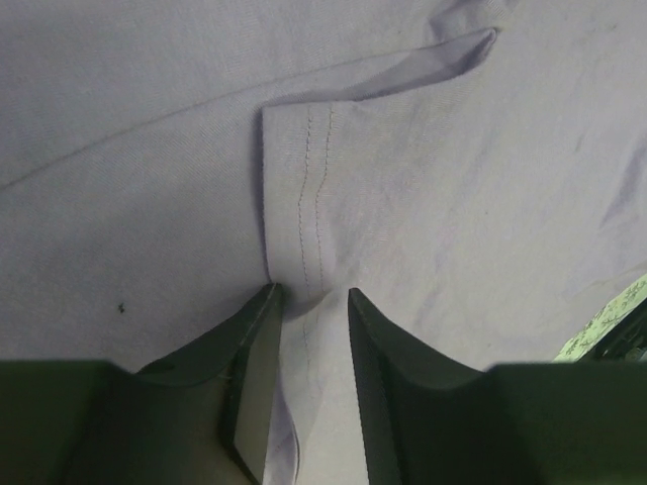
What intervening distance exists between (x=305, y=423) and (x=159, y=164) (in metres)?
0.147

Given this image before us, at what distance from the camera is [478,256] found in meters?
0.214

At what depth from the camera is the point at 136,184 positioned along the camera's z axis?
0.358ft

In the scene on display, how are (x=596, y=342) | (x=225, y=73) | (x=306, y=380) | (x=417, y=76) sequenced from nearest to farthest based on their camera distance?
(x=225, y=73), (x=417, y=76), (x=306, y=380), (x=596, y=342)

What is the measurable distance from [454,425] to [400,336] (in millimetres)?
54

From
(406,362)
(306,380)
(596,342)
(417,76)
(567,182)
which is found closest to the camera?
(406,362)

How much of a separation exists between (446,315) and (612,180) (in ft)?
0.498

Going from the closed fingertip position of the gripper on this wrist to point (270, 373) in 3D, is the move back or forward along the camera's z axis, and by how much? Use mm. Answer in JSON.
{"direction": "back", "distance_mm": 40}

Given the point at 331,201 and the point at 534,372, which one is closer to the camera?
the point at 534,372

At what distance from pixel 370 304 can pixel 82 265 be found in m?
0.084

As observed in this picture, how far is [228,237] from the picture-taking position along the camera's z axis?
13.0cm

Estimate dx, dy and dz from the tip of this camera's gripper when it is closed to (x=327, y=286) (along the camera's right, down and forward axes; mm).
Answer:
(6, -1, 15)

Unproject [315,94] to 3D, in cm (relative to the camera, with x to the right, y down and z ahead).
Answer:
(0.0, -4.8, 12.4)

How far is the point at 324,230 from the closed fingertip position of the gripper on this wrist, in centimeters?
2.4

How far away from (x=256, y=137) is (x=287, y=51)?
2.6 centimetres

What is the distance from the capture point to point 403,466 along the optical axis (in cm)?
6.2

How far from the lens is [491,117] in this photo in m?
0.173

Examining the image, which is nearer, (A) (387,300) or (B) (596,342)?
(A) (387,300)

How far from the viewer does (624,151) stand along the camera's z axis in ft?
0.821

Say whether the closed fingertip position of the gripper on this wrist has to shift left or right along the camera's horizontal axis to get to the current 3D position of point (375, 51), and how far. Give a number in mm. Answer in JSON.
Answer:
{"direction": "right", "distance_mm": 21}

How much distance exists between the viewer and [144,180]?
0.109m

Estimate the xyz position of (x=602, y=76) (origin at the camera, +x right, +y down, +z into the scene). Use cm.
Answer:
(14.8, -8.8, 20.3)

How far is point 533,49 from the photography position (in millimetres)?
168

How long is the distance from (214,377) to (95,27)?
0.083 m

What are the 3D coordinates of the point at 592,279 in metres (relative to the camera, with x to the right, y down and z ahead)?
(0.221, 0.026, 0.313)

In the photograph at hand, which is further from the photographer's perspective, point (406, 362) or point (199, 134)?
point (199, 134)

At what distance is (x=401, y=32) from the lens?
129mm
